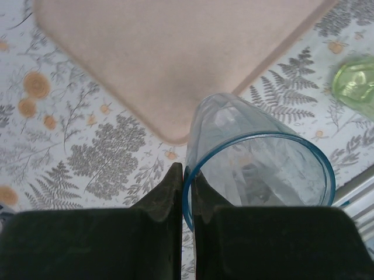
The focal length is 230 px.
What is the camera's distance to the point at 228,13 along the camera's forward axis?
0.274 m

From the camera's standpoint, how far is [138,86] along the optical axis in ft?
1.028

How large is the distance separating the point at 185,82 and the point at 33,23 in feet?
0.717

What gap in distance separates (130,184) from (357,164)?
1.117 ft

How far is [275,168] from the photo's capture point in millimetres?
156

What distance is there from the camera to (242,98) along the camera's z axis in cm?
30.7

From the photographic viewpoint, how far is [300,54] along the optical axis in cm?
28.3

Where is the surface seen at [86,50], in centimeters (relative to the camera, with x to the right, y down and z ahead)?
(-13.2, -12.1, 30.4)

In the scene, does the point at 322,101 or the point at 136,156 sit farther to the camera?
the point at 136,156

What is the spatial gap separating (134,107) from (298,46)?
227 mm

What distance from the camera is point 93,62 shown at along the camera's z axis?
30.8 cm

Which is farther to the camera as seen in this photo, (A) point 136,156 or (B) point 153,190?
(A) point 136,156

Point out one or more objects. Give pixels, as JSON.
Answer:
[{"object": "blue glass", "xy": [257, 176]}]

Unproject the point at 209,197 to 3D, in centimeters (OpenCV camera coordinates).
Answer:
(0.9, 2.2, 9.0)

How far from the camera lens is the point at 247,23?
0.902 feet

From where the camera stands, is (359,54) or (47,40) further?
(47,40)

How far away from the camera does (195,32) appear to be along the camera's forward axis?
28.4 centimetres

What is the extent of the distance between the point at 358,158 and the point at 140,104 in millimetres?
316
